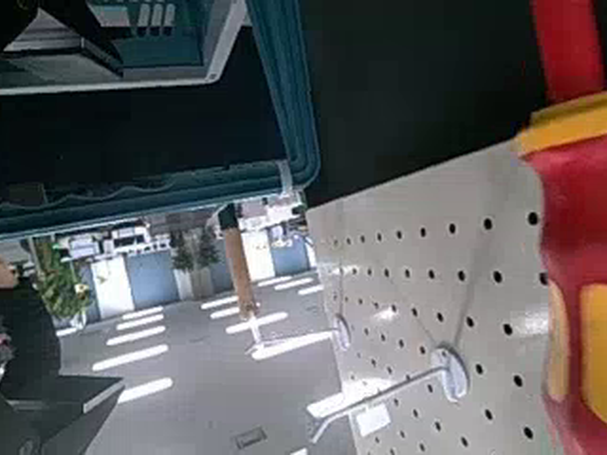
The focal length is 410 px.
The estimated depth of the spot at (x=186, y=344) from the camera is 436.7cm.
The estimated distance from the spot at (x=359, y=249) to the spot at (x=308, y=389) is 362.9cm.
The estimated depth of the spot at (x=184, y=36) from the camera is 31.5cm.
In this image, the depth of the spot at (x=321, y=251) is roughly 44.4cm.
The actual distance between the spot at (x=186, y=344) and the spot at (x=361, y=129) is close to 441.0cm.
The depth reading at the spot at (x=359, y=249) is 36.2cm.
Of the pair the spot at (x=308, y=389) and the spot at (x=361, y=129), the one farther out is the spot at (x=308, y=389).
